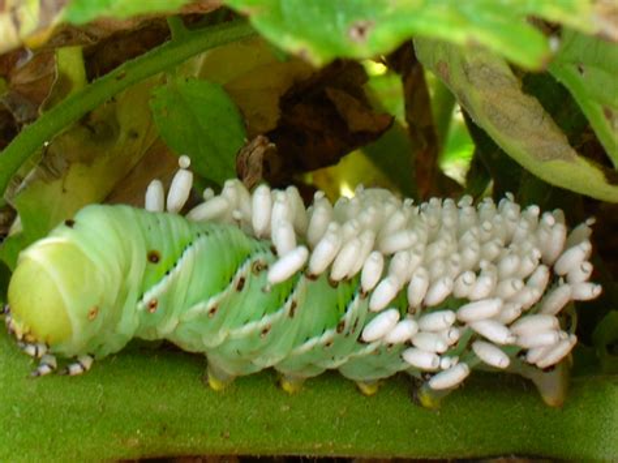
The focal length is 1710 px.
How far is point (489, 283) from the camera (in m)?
0.172
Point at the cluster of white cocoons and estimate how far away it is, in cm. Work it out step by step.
Location: (420, 266)
Endpoints: (150, 192), (592, 298)
Span in pixels = √((592 − 150)² + (298 − 192)²) = 455 px
Physical span ≈ 4.6 cm
Distance = focal length × physical span / span in pixels = 1710 × 4.6 / 455 = 17.3 cm
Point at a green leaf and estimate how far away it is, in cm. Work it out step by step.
Location: (200, 125)
Endpoints: (168, 82), (235, 175)
Span in pixels = √((235 − 168)² + (175 − 82)²) = 115 px
Physical span ≈ 1.3 cm
Distance = focal length × physical span / span in pixels = 1710 × 1.3 / 115 = 19.3 cm
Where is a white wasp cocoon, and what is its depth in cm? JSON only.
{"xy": [261, 210], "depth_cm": 17.0}
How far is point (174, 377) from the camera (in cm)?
16.8
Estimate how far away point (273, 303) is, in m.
0.166
